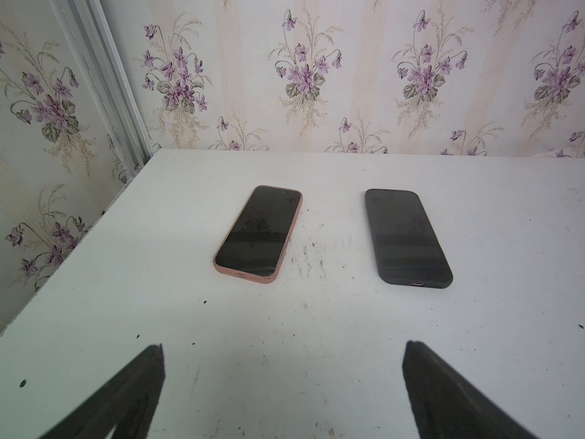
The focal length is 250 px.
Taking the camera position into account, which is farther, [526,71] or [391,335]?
[526,71]

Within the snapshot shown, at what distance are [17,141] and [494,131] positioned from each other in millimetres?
751

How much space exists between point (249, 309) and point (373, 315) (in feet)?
0.39

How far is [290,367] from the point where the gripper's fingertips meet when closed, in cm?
12.8

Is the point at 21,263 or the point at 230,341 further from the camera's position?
the point at 21,263

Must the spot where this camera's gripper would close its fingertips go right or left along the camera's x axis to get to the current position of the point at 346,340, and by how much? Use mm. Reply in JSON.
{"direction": "right", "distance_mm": 51}

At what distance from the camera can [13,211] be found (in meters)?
0.28

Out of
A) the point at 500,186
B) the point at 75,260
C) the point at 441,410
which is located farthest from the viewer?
the point at 500,186

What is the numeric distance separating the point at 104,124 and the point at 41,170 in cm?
13.7

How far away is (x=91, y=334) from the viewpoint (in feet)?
0.72

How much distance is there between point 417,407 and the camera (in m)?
0.09

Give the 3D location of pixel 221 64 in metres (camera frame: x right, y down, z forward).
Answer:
(-0.125, -0.253, 0.425)

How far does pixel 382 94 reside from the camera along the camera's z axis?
0.45m

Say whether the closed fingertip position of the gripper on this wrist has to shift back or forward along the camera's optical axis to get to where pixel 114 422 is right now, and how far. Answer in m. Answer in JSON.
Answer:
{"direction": "back", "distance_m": 0.028}

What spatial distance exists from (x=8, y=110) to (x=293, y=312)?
0.39 meters

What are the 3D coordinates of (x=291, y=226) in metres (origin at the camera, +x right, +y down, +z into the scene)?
(-0.002, 0.008, 0.313)

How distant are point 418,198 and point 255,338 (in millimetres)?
283

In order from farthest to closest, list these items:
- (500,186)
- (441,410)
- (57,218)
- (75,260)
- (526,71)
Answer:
(526,71)
(500,186)
(57,218)
(75,260)
(441,410)

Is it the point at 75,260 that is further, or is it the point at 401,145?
the point at 401,145

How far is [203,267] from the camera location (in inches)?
10.83

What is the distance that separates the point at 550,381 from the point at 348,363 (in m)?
0.16

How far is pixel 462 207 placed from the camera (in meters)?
0.36

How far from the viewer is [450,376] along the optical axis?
0.07m

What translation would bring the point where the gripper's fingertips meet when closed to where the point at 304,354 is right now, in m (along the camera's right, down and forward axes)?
(0.013, 0.058, 0.119)

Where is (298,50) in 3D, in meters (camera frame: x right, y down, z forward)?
(0.010, -0.268, 0.415)

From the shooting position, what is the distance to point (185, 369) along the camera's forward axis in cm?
20.2

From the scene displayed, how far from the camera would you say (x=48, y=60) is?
1.040ft
